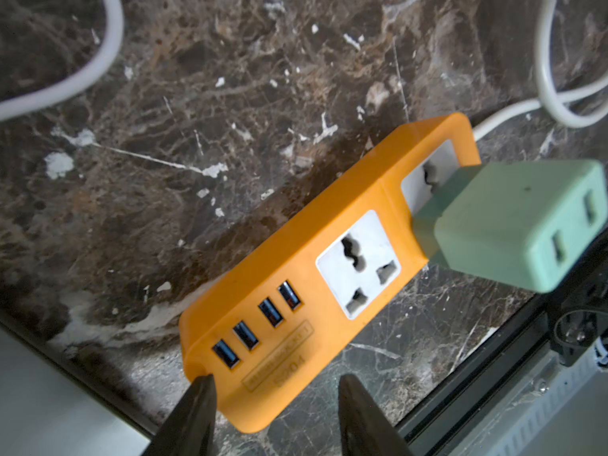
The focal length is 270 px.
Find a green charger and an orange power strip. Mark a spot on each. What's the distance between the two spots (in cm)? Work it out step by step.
Green charger: at (511, 221), depth: about 8.8 cm
Orange power strip: at (283, 312), depth: about 10.4 cm
Offset across the image: about 8.1 cm
Depth offset = 10.4 - 8.8 = 1.6 cm
Distance = sqrt(offset across the image^2 + depth offset^2) = sqrt(8.1^2 + 1.6^2) = 8.3 cm
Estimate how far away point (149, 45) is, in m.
0.101
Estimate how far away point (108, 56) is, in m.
0.079
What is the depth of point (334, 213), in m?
0.109
